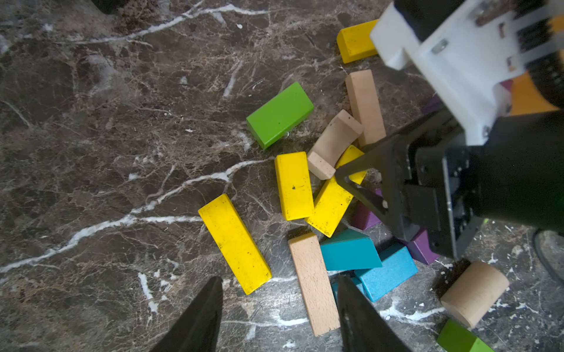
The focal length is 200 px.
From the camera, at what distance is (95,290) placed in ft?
0.62

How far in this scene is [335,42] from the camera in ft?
0.74

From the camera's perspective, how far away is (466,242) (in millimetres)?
116

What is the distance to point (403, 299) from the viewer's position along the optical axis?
0.720ft

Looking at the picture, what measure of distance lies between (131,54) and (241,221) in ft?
0.65

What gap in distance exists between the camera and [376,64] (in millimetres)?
231

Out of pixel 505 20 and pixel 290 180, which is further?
pixel 290 180

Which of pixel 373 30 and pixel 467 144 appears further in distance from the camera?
pixel 373 30

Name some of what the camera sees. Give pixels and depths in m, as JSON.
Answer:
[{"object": "plain wooden bar", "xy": [313, 284], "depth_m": 0.195}]

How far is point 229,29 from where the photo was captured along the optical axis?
215mm

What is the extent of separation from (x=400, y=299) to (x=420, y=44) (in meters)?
0.23

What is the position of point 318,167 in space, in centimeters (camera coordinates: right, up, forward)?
(3.7, 0.7, 18.8)

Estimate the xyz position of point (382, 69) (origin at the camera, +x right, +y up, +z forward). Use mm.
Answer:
(121, 117, 231)

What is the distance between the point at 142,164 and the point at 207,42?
13.8cm

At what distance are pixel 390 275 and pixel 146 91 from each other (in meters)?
0.31

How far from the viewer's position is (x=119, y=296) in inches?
7.50

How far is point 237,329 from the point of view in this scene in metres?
0.20

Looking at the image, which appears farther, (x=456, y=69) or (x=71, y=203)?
(x=71, y=203)
